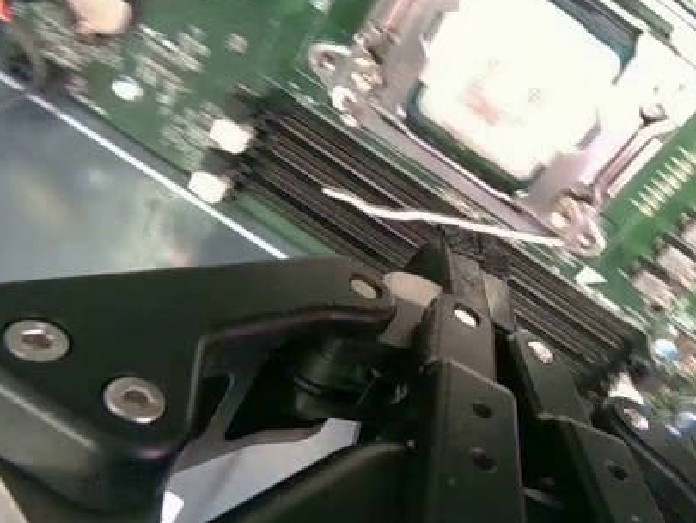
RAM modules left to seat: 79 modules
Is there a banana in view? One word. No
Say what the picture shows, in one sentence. A black robotic gripper is positioned over a green circuit board with a processor socket, long dark slots and a metal lever.
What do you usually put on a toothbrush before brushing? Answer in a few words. Toothpaste
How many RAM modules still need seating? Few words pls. 79 modules
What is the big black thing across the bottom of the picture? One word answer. Gripper
Teleop here, how wide is the cpu at (521, 66) so I can set the jaws? 1.7 in
